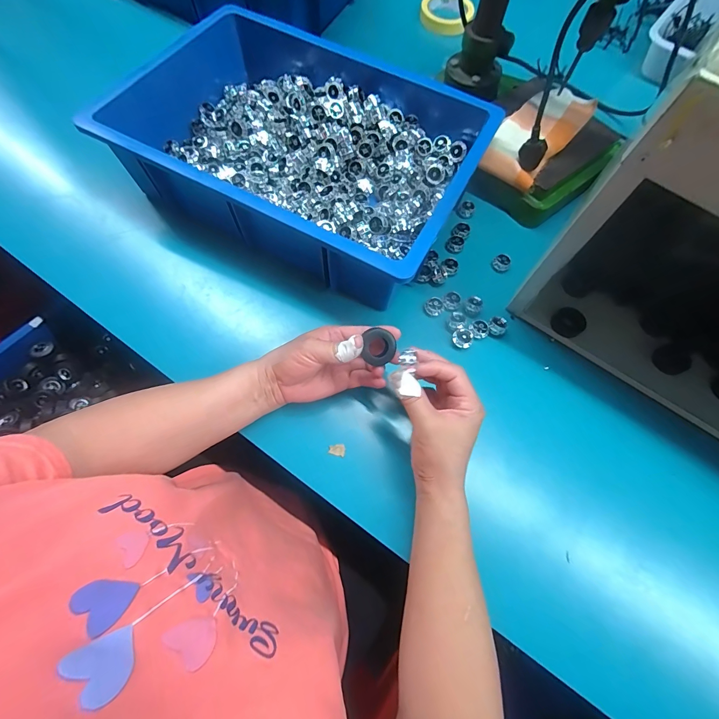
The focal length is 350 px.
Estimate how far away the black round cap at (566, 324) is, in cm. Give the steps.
Edges: (549, 323), (586, 323)
Real size ≈ 4.7 cm
Size in pixels = 586 - 549 = 37 px
Distance = focal length × real size / size in pixels = 350 × 4.7 / 37 = 44.5 cm
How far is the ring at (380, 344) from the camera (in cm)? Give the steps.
Edges: (378, 326), (378, 367)
Real size ≈ 4.2 cm
Size in pixels = 367 - 326 = 41 px
Distance = focal length × real size / size in pixels = 350 × 4.2 / 41 = 35.9 cm
